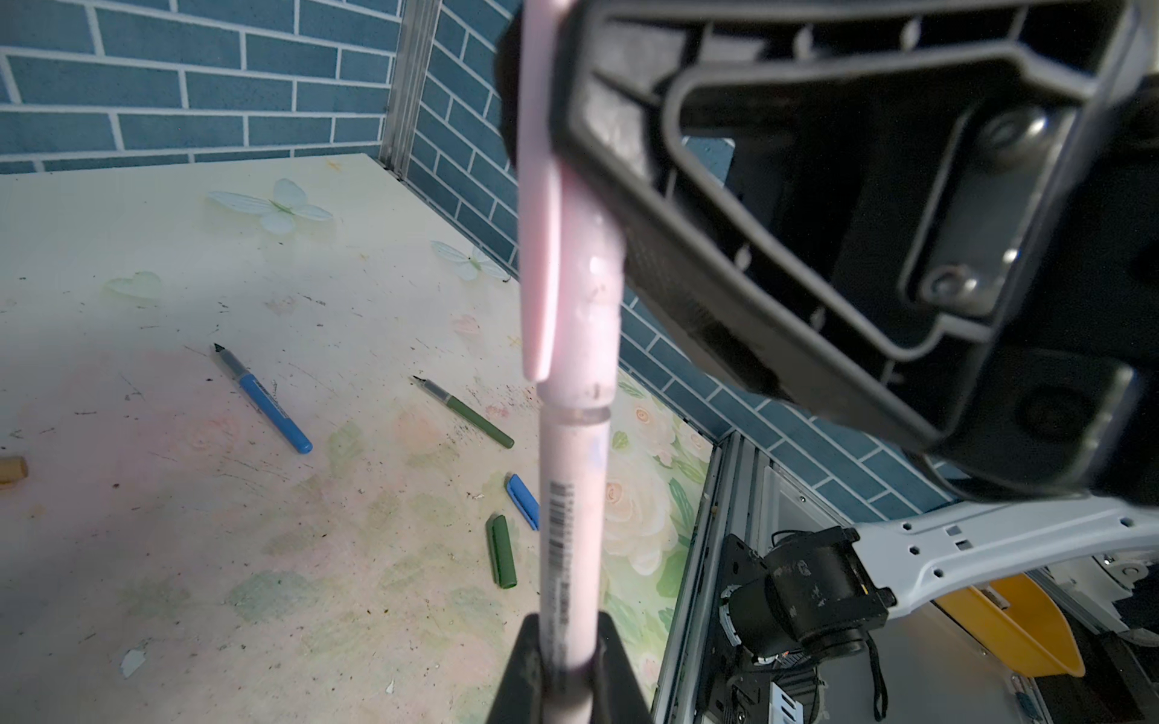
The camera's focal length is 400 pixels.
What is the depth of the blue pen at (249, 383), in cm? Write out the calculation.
Real size ≈ 12.4 cm
Edge pixels: (215, 343), (308, 452)
Apparent size = √((308 − 215)² + (452 − 343)²) = 143 px
Distance from the camera = focal length × real size / apparent size = 400 × 12.4 / 143 = 34.7 cm
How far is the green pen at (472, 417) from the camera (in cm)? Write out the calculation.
Real size ≈ 12.2 cm
Edge pixels: (415, 376), (512, 445)
Apparent size = √((512 − 415)² + (445 − 376)²) = 119 px
Distance from the camera = focal length × real size / apparent size = 400 × 12.2 / 119 = 41.0 cm
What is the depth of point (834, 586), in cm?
32.4
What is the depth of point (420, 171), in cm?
71.1
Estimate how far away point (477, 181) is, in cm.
67.5
